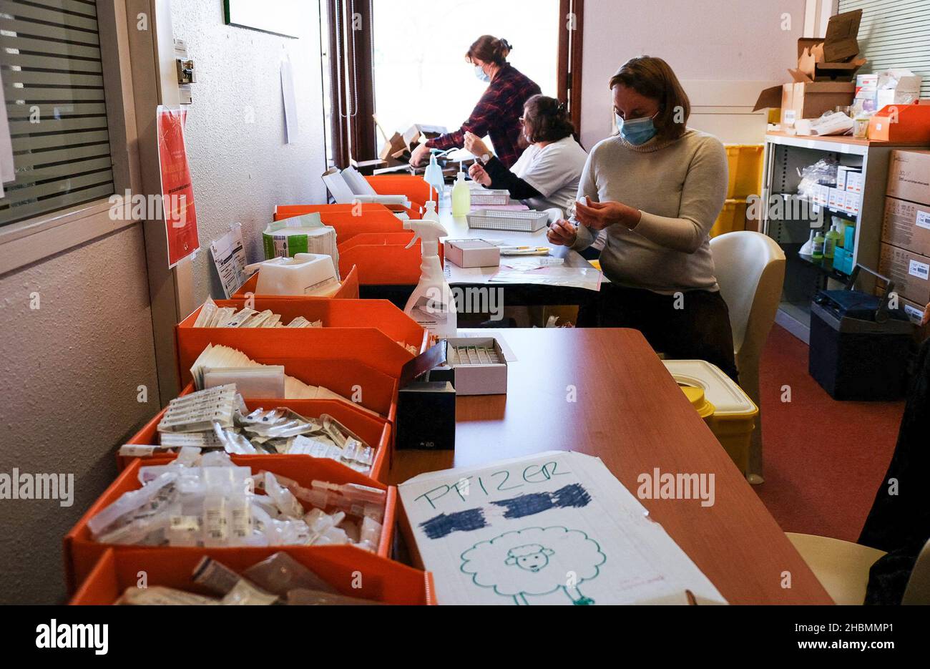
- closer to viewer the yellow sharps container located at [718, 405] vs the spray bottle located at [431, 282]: The spray bottle
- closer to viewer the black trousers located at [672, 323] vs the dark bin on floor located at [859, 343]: The black trousers
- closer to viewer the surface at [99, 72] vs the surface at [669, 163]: The surface at [99, 72]
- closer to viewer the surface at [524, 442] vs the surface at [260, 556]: The surface at [260, 556]
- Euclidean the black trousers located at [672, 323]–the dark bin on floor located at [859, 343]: 1.21 m
